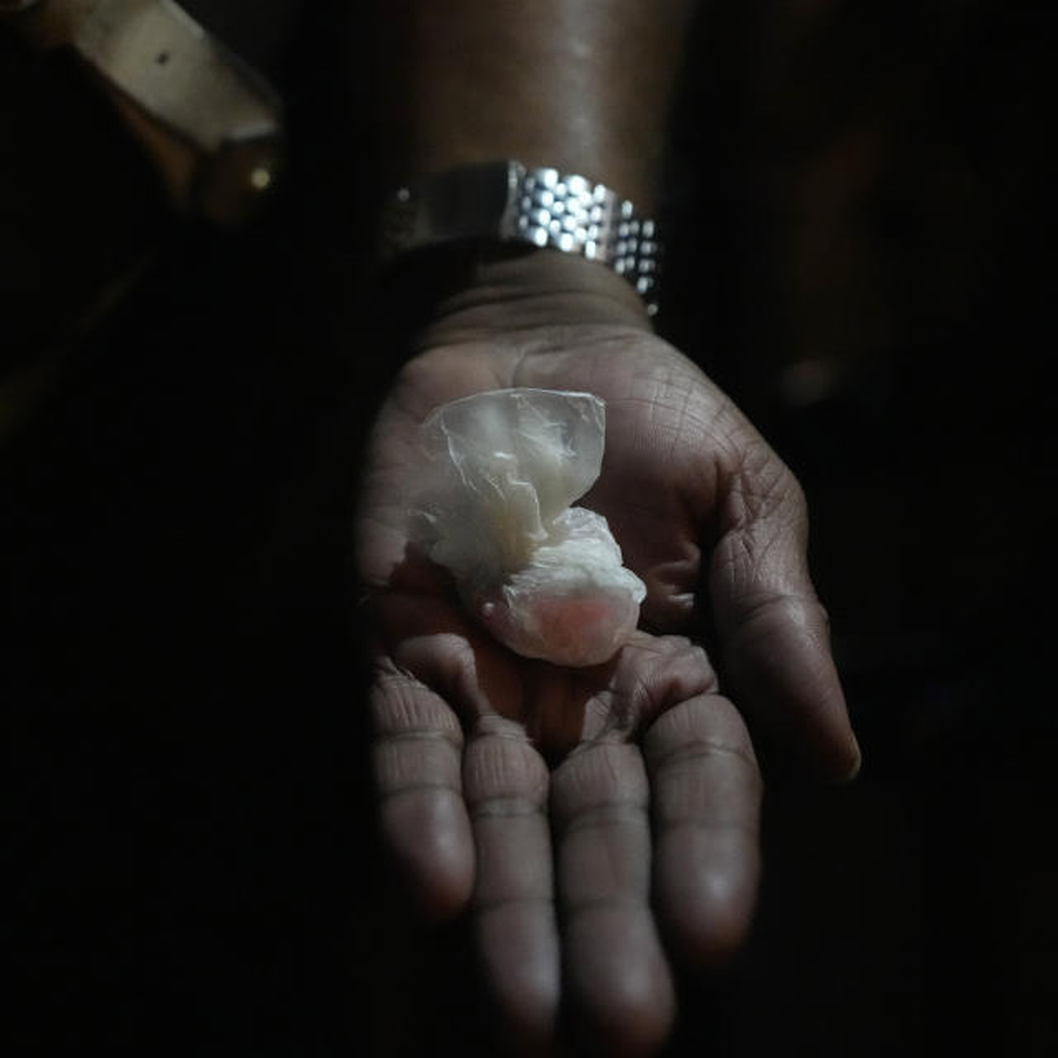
Question: The wristwatch: how long?
Answer: That's around 6.5cm.

Question: What width must the gripper clear to close on the plastic wrapped parcel?
Answer: It measures about 3.9cm.

Question: How long is the plastic wrapped parcel physically?
Answer: It's about 6.0cm long.

